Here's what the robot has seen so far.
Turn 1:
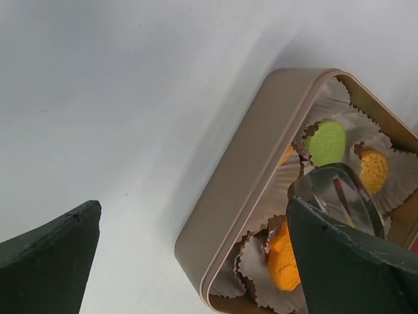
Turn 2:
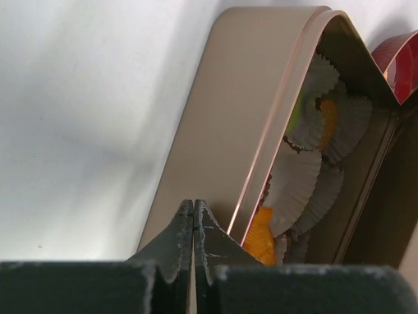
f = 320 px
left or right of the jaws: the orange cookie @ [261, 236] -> Right.
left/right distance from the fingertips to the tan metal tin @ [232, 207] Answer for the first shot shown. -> Right by 1 in.
